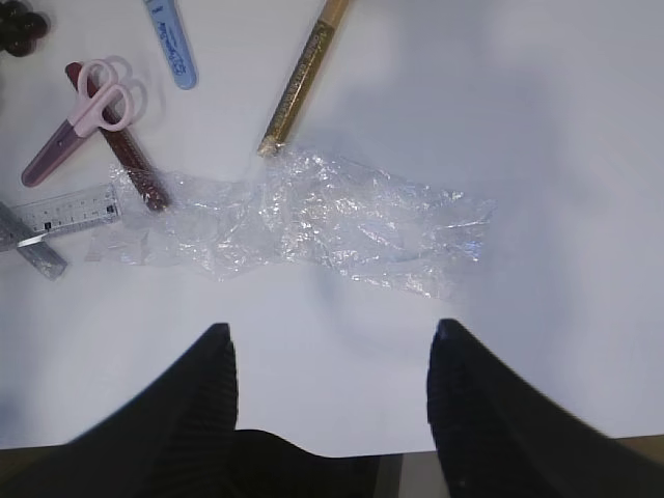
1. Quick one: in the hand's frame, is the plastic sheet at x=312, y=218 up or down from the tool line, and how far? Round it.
Move 3 in down.
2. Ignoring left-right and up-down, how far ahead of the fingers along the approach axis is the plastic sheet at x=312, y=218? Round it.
It's 9 in.
